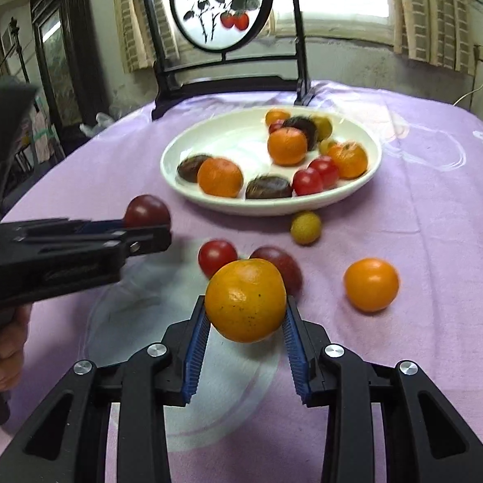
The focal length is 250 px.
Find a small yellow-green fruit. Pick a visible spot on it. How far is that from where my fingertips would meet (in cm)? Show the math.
Where the fingertips would meet: at (248, 308), depth ≈ 12.9 cm
Small yellow-green fruit: at (306, 227), depth ≈ 19.3 cm
Forward = object depth − fingertip depth = 19.3 − 12.9 = 6.4 cm
Right of the fingertips ≈ 4.5 cm
Down from the fingertips ≈ -4.5 cm
Distance = √(forward² + right² + down²) = √(6.4² + 4.5² + (-4.5)²) = 9.0 cm
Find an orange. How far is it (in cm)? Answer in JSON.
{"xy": [245, 300], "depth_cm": 9.7}
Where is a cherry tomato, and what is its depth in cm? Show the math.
Pixel: (217, 256)
Opposite edges: (199, 266), (231, 243)
Size in pixels = √((231 − 199)² + (266 − 243)²) = 39 px
Actual size ≈ 2.9 cm
Distance from the camera = focal length × actual size ÷ size in pixels = 250 × 2.9 ÷ 39 = 18.6 cm
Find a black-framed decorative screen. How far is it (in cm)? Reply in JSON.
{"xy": [229, 62], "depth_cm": 44.3}
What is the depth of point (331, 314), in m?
0.157
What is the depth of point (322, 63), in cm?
85.0
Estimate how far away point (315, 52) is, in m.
0.826
